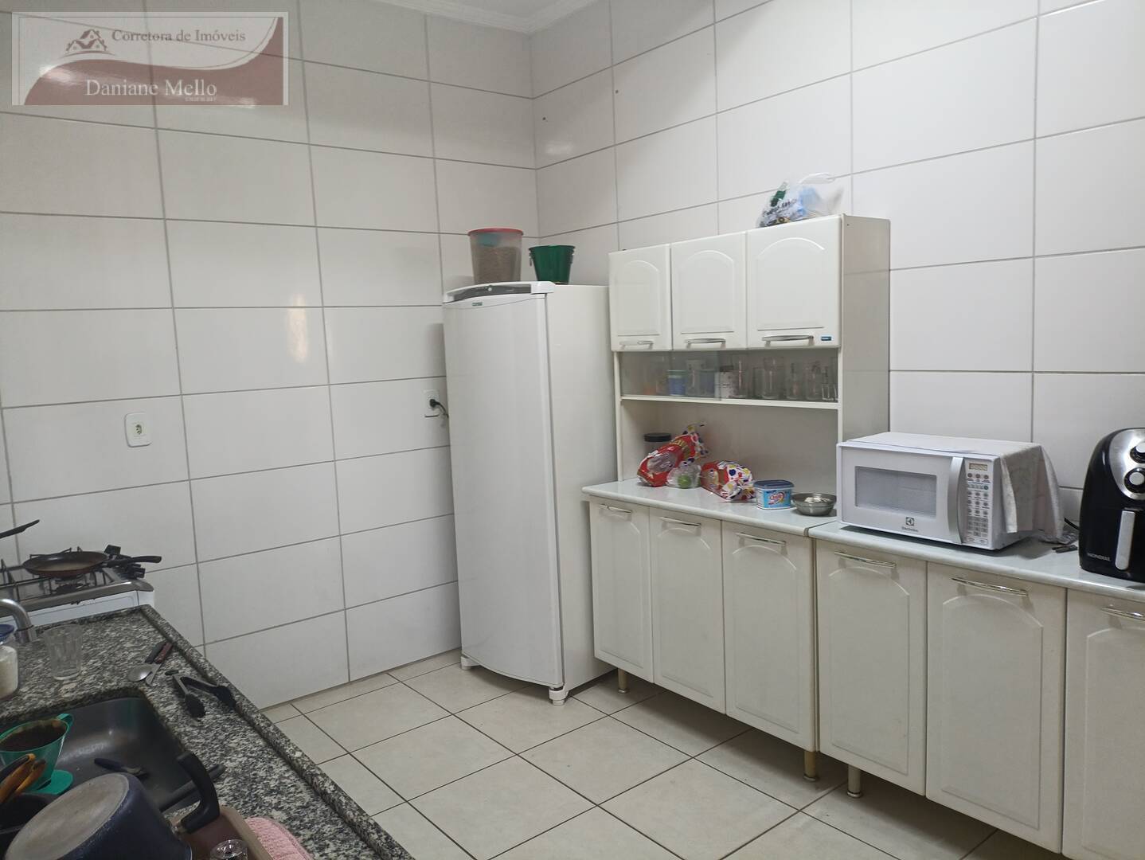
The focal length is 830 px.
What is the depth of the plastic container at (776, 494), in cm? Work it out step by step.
Endpoints: (754, 494), (792, 494)
Actual size ≈ 12.8 cm
Apparent size = 792 - 754 = 38 px
Distance = focal length · actual size / apparent size = 830 · 12.8 / 38 = 279.6 cm
